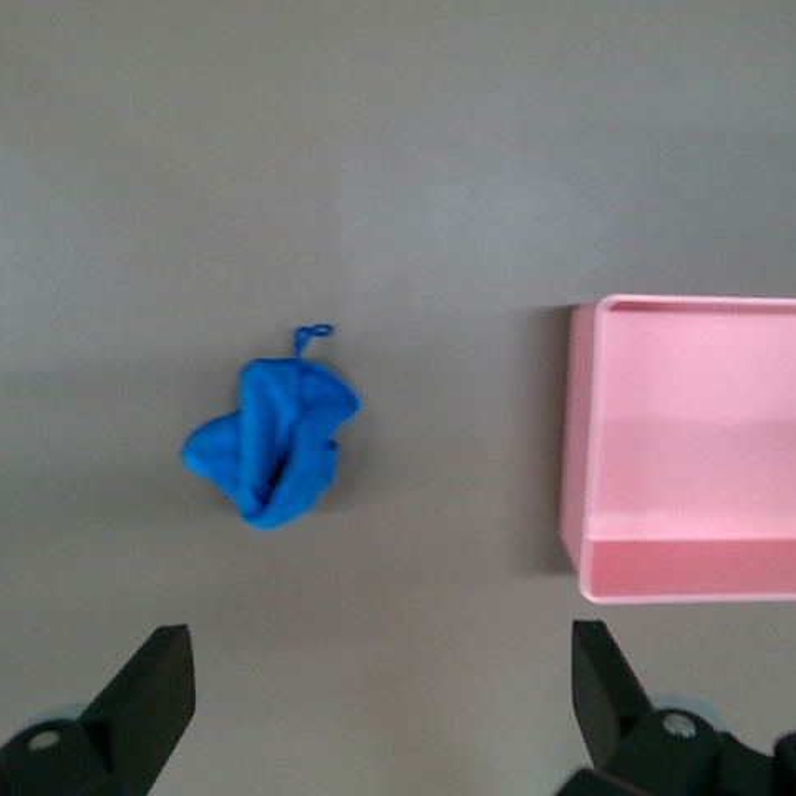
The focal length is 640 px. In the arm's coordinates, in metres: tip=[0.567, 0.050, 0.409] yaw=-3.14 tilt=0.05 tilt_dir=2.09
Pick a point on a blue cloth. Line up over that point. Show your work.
Blue cloth: at (267, 455)
Going straight down, the gripper lands at: (396, 393)
Offset right in the picture ≈ -0.104 m
Offset up in the picture ≈ -0.041 m
Picture right, in the arm's axes = (cos(yaw), sin(yaw)) = (cos(-3.14), sin(-3.14)) = (-1.000, -0.002)
Picture up, in the arm's axes = (-sin(yaw), cos(yaw)) = (0.002, -1.000)
Move = offset right × picture right + offset up × picture up = -0.104 × (-1.000, -0.002) + (-0.041) × (0.002, -1.000) = (0.104, 0.041) m
Goal = tip + move = (0.567, 0.050) + (0.104, 0.041) = (0.671, 0.091) m
Length of the move = √(0.104² + 0.041²) = 0.112 m
Lined up before the move (within 0.02 m)? 0.112 ≥ 0.02, so no
